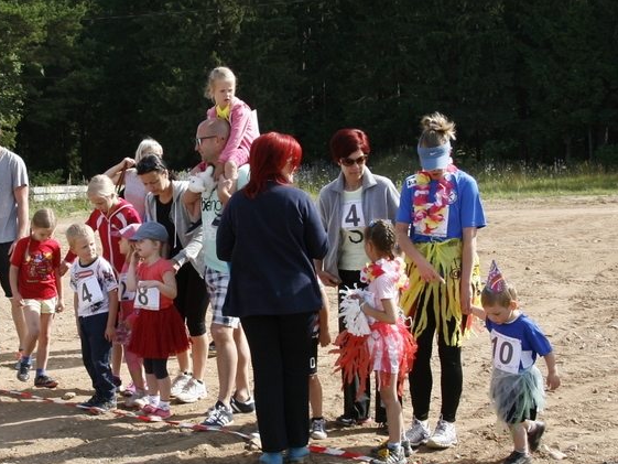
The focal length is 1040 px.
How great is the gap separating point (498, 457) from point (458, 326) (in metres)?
0.92

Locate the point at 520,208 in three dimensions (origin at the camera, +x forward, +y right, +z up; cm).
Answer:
(2497, 471, 53)

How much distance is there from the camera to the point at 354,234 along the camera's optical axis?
284 inches

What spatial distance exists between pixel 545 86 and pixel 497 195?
16732 millimetres

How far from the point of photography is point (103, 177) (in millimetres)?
7829

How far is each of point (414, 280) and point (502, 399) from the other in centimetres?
92

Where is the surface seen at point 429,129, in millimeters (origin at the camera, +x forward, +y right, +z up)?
(6770, 729, 644)

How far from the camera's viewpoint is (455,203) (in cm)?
685

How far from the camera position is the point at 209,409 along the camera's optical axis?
312 inches

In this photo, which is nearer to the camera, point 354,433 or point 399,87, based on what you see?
point 354,433

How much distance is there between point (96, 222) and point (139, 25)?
50.4 metres

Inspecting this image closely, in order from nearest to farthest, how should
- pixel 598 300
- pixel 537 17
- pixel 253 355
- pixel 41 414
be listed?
pixel 253 355 < pixel 41 414 < pixel 598 300 < pixel 537 17

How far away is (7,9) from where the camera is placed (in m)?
48.7

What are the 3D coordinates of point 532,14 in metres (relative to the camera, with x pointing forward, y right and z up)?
(45.86, 9.12, 9.08)

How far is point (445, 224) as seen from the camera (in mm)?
6907

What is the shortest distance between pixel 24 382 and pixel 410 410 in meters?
3.30

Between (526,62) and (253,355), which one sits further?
(526,62)

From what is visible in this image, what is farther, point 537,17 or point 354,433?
point 537,17

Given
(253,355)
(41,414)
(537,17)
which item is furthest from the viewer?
(537,17)

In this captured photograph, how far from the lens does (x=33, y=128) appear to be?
198 feet

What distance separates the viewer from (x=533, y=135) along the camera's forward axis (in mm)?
45970

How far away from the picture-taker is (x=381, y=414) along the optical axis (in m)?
7.39

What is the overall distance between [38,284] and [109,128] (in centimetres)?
5212
